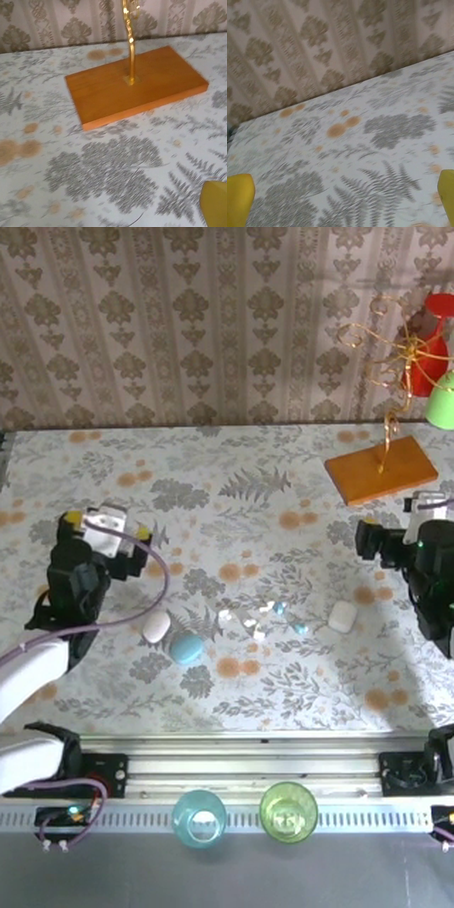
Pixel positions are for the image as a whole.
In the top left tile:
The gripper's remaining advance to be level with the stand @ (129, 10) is 26.5 centimeters.
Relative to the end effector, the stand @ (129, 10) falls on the right.
